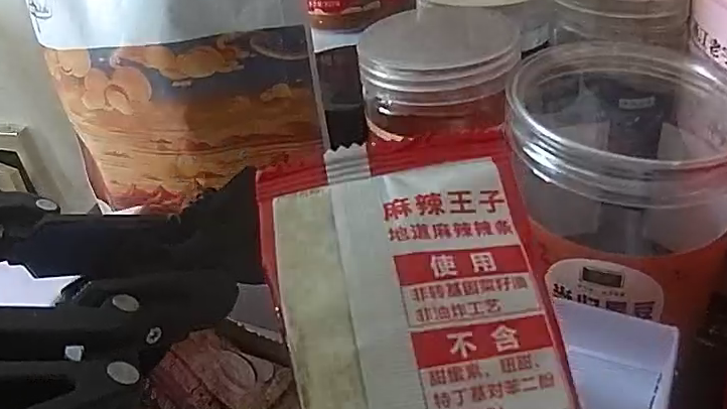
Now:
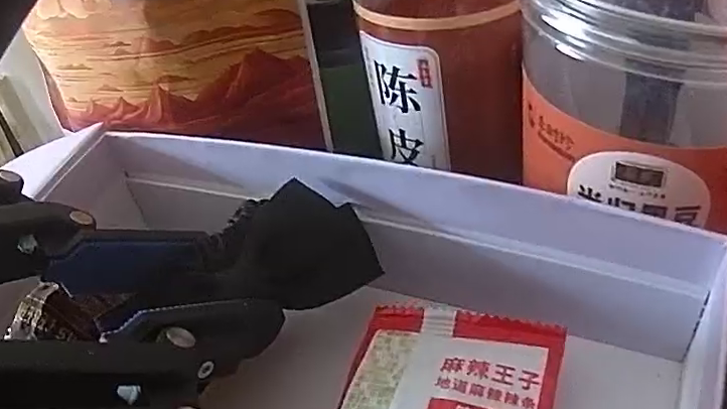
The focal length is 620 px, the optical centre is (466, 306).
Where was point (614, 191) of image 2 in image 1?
[582, 290]
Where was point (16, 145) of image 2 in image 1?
[33, 190]
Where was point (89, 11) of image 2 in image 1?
[133, 109]
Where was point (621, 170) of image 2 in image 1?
[587, 274]
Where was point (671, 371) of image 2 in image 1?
out of view
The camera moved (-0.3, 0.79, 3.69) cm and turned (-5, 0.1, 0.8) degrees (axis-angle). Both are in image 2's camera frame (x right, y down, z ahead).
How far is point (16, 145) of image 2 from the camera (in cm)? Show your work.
Same point in image 1: (33, 190)
Lens distortion: too large to triangulate
Depth by eye ≈ 67.7 cm
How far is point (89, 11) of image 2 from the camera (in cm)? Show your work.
Same point in image 1: (133, 109)
Lens distortion: too large to triangulate
Depth by eye ≈ 17.0 cm
